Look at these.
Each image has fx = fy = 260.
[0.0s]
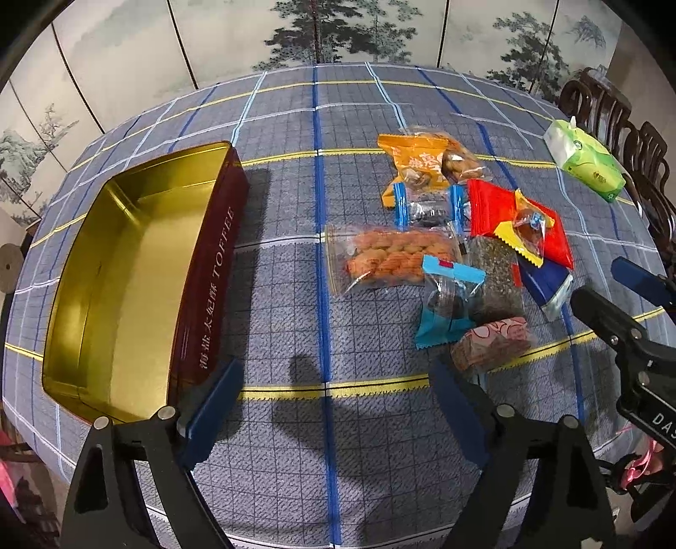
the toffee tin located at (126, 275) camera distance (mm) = 191
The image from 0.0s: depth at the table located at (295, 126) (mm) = 267
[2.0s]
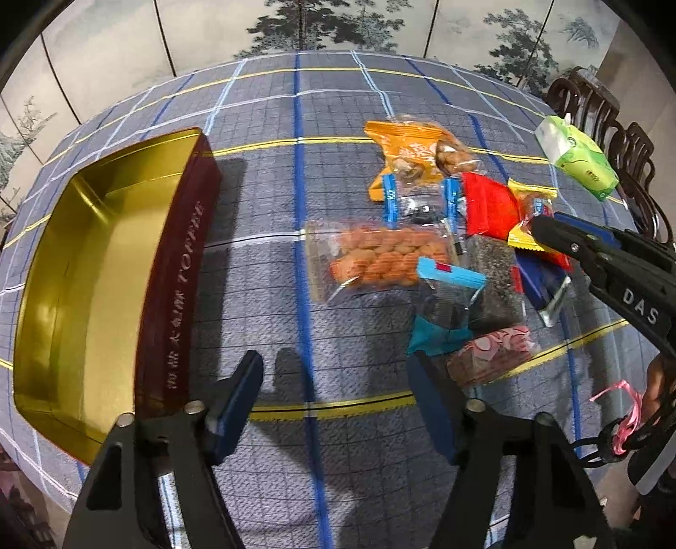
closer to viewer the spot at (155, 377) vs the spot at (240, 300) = spot at (155, 377)
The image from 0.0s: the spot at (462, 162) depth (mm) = 208
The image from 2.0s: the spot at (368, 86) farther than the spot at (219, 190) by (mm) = 85
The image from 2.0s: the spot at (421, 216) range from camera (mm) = 166
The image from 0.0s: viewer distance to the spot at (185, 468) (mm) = 48
